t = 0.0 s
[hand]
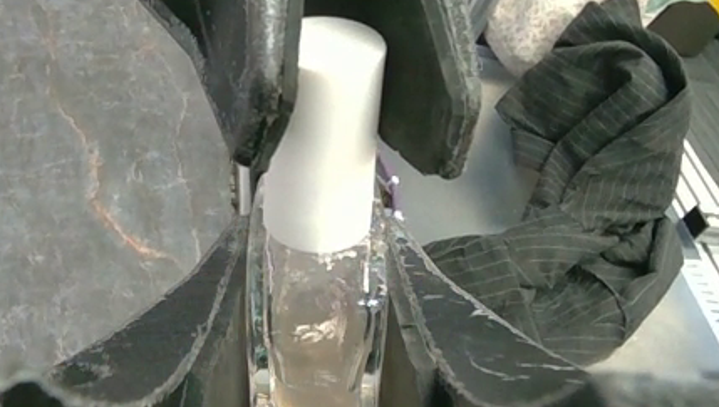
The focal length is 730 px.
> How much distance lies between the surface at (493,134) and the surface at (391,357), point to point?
28.7 inches.
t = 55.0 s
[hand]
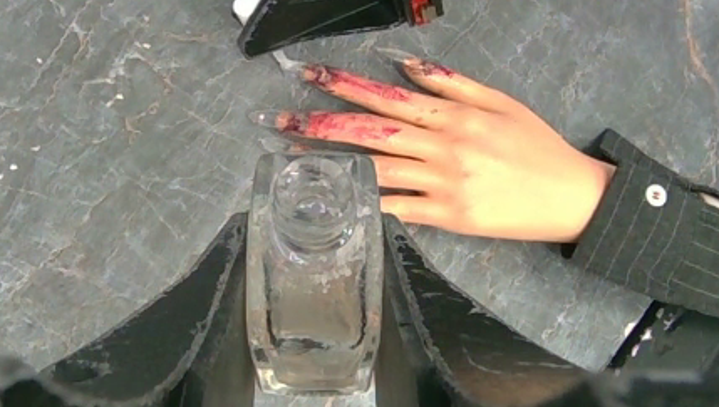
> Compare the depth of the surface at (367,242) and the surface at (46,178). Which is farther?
The surface at (46,178).
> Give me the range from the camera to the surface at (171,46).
14.6 inches.
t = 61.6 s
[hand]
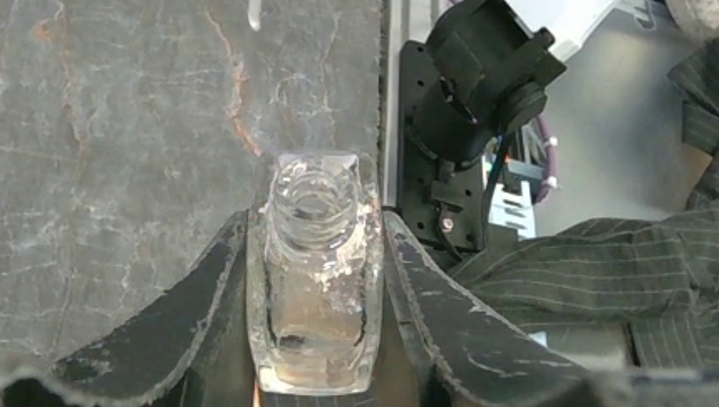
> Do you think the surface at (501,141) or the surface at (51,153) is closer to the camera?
The surface at (51,153).
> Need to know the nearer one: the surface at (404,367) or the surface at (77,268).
The surface at (404,367).
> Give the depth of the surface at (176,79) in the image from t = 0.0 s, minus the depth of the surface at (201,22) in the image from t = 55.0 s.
12.6 inches.
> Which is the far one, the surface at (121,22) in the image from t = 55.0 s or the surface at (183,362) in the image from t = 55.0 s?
The surface at (121,22) in the image from t = 55.0 s.
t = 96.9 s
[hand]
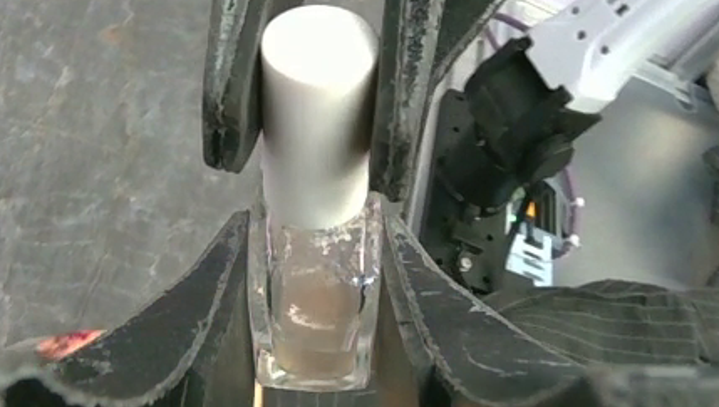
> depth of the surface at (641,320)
21.3 inches.
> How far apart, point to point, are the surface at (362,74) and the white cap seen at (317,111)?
0.3 inches.
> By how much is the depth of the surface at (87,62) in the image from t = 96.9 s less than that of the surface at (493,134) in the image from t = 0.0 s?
11.1 inches.
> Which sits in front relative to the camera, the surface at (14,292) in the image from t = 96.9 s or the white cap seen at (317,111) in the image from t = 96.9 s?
The white cap seen at (317,111) in the image from t = 96.9 s.
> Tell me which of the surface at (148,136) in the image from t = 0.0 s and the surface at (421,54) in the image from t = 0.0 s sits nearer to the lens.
The surface at (421,54) in the image from t = 0.0 s.
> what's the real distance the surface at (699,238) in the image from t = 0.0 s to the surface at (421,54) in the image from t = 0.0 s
31.9 inches.
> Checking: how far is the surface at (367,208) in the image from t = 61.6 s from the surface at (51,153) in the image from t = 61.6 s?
16.1 inches.
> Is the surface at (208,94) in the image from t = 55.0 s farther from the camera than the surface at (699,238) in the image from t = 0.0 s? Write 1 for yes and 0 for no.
0
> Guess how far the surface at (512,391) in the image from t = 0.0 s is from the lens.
2.7 inches.
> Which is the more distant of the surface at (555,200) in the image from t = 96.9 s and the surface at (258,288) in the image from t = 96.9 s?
The surface at (555,200) in the image from t = 96.9 s.
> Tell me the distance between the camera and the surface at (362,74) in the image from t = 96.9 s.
3.5 inches.
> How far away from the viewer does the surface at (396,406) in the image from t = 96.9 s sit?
4.1 inches.
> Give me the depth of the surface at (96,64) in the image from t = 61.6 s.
20.3 inches.
